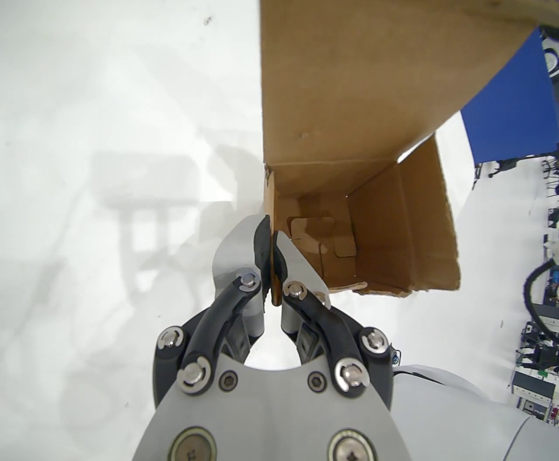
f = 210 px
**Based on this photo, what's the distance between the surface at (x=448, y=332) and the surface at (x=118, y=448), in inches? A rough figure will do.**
116 inches.

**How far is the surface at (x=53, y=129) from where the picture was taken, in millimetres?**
122 millimetres.

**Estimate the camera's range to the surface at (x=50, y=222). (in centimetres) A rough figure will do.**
12 centimetres.

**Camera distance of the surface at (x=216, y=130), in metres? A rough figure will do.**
0.17 metres.

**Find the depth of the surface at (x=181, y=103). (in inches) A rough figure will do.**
6 inches.

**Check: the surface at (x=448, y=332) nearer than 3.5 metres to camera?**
Yes.

